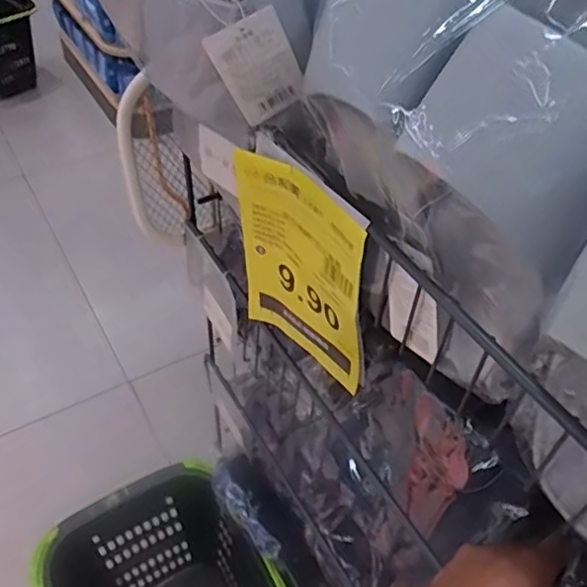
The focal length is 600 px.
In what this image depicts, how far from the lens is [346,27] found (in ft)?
1.148

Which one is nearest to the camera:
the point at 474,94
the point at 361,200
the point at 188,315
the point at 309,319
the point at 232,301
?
the point at 474,94

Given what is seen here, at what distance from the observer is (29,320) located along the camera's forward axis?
2047mm

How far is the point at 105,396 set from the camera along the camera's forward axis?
185.4cm

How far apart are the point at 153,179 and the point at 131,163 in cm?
3.5

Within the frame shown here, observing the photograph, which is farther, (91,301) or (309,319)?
(91,301)

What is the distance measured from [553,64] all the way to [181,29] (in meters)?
0.225

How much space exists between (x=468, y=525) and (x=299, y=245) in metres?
0.309

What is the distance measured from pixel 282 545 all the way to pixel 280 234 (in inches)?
27.83

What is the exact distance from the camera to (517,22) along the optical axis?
11.16 inches

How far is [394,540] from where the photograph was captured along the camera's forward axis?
61.1 centimetres

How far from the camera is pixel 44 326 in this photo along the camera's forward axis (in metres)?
2.057

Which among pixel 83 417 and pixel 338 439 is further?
pixel 83 417

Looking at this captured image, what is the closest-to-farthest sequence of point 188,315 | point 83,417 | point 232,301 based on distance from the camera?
point 232,301, point 83,417, point 188,315

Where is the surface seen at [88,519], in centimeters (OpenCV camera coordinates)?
(-38.2, 42.0, 112.2)

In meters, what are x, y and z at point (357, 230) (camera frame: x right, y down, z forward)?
(0.043, -0.042, 0.404)

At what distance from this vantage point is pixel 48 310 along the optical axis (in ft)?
6.815

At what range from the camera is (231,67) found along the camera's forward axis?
0.390 m

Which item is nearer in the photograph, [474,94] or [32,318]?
[474,94]

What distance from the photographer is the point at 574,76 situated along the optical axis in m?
0.261

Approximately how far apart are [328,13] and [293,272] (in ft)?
0.739

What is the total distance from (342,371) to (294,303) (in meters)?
0.074

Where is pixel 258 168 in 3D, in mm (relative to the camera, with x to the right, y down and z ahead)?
(-27, -95, 460)
